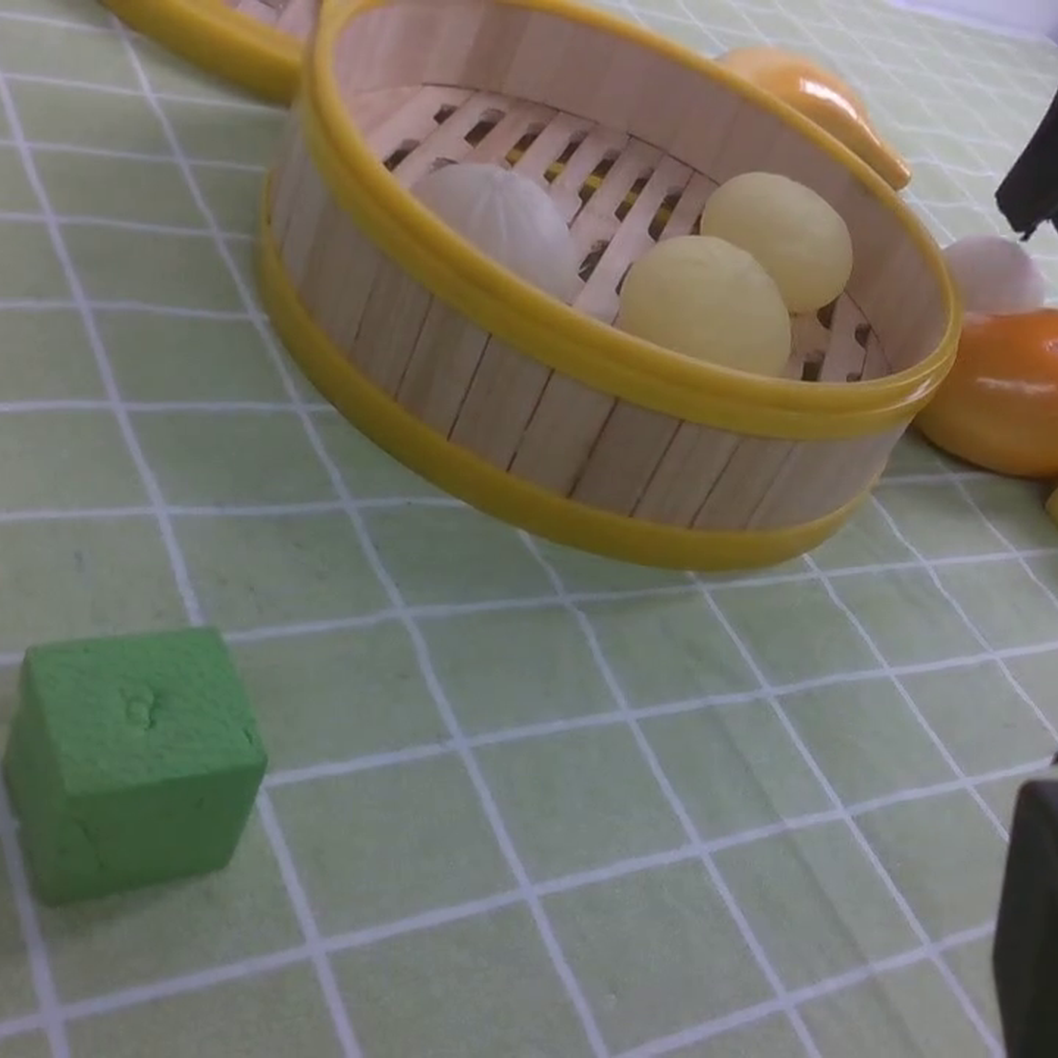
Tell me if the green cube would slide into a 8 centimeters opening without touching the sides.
yes

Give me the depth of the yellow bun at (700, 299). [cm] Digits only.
37.8

